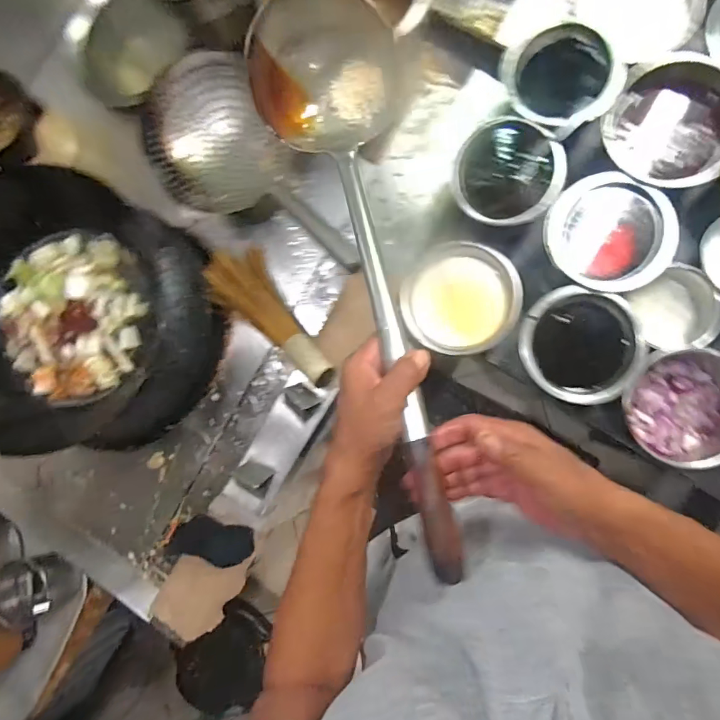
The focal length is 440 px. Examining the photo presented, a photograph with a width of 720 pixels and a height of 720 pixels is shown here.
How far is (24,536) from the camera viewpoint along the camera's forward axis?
90.0 cm

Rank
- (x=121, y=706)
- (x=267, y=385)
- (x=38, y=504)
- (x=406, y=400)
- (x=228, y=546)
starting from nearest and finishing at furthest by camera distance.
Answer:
1. (x=406, y=400)
2. (x=228, y=546)
3. (x=267, y=385)
4. (x=38, y=504)
5. (x=121, y=706)

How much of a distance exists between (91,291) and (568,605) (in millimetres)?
809

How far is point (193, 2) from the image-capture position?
69.4 centimetres

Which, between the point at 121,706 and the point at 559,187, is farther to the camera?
the point at 121,706

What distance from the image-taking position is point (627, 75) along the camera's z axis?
0.588 m

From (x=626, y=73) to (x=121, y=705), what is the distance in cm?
215.2

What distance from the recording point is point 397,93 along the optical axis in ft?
2.548

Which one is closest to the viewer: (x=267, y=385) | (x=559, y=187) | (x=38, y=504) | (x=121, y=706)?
(x=559, y=187)

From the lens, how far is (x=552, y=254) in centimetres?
59.2

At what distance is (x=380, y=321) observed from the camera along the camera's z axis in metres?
0.386

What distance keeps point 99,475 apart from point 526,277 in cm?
83.2

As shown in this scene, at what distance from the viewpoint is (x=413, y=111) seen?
791 mm

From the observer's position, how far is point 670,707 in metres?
0.193

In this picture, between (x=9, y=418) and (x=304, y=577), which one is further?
(x=9, y=418)

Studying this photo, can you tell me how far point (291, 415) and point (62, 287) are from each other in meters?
0.441

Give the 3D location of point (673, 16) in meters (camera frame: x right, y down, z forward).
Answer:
(0.458, -0.495, 0.620)

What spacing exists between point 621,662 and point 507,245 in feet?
1.906

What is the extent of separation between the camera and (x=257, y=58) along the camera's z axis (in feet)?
1.416

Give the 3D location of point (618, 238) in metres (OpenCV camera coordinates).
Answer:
(0.350, -0.161, 0.565)

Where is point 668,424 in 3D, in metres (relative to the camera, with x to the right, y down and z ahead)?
(0.449, 0.095, 0.591)

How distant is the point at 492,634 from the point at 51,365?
0.796m
